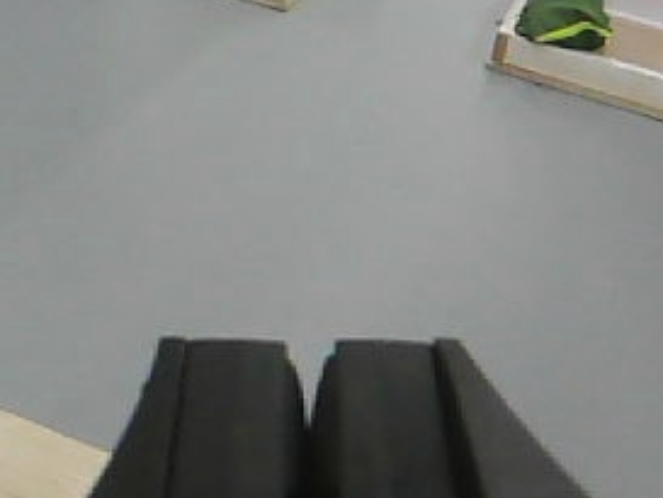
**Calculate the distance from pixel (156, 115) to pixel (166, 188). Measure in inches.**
approximately 10.5 inches

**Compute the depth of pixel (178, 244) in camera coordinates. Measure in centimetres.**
approximately 197.0 centimetres

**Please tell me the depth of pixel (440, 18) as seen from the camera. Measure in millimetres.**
approximately 2992 millimetres

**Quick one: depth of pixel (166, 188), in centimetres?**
approximately 209.9 centimetres

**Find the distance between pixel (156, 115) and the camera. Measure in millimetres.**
approximately 2312 millimetres

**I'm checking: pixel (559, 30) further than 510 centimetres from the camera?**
no

